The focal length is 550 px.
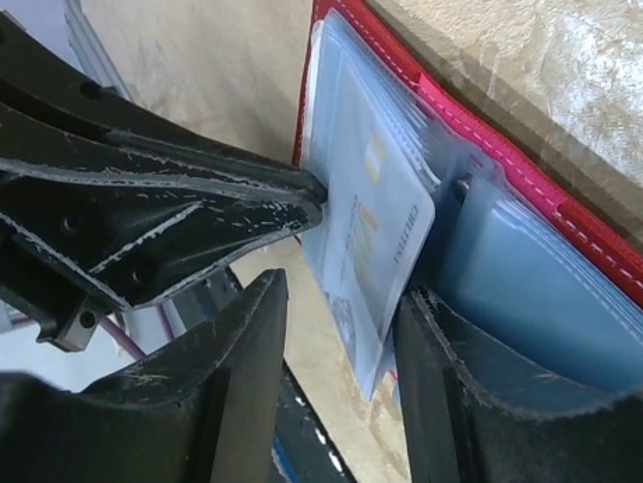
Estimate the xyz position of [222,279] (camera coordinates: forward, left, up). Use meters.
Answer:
(0.336, 0.060, -0.023)

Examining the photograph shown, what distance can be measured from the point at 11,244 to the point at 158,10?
19.1 cm

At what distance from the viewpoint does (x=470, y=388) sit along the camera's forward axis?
69mm

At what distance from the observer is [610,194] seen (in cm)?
9.9

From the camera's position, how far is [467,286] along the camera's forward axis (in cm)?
12.5

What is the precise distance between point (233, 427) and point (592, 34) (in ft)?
0.293

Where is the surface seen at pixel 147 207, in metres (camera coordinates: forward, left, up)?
(0.177, 0.056, 0.011)

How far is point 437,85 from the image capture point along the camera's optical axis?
0.407 ft

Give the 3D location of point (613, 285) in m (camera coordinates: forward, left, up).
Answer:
(0.097, -0.052, -0.008)

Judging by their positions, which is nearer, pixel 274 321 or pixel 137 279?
pixel 274 321

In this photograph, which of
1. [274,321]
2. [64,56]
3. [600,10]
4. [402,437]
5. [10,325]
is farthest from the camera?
[10,325]

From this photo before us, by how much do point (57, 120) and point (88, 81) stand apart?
0.058ft

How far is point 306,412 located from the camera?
267 mm

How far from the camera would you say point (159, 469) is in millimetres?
56

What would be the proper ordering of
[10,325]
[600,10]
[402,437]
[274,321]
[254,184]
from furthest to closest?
[10,325]
[402,437]
[254,184]
[274,321]
[600,10]

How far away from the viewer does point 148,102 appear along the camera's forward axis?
0.396 metres

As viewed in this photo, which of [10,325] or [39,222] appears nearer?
[39,222]

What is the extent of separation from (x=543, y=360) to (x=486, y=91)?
0.059 meters

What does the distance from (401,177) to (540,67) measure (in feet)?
0.122

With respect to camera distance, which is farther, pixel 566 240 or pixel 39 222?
pixel 39 222

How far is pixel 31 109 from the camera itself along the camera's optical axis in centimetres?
16.6

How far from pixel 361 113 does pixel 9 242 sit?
126 mm

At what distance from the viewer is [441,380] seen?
3.00 inches
